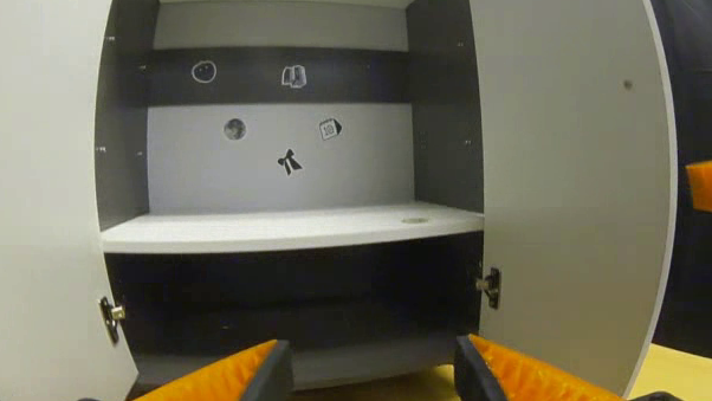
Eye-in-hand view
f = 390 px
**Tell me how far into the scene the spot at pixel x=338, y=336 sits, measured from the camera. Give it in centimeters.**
55.7 centimeters

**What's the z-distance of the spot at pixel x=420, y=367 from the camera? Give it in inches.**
18.8 inches

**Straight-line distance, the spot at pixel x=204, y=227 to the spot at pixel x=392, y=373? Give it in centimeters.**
33.8 centimeters

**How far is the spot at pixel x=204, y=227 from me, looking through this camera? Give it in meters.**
0.485 meters

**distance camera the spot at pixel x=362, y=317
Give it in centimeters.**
62.7 centimeters

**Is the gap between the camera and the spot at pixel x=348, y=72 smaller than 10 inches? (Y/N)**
N

